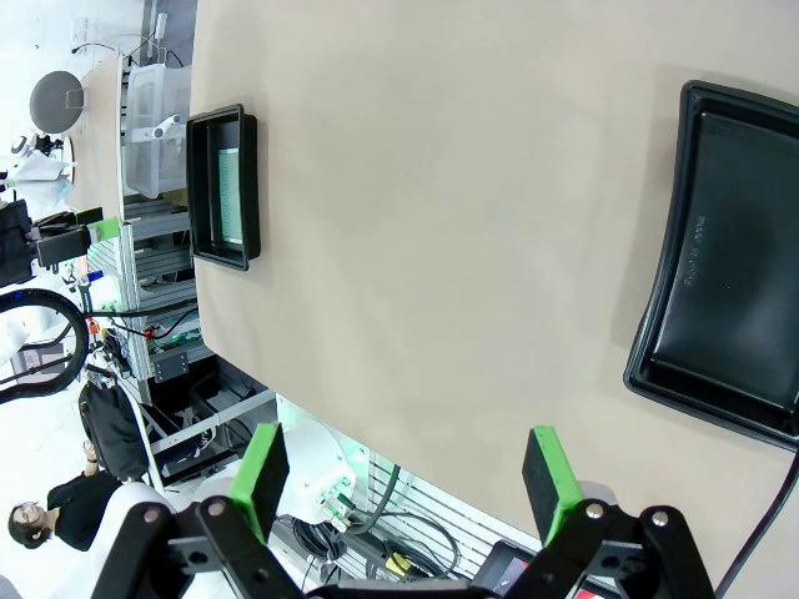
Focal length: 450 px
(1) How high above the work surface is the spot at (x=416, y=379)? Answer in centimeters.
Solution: 0.0 cm
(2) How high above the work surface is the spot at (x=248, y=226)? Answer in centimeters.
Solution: 2.2 cm
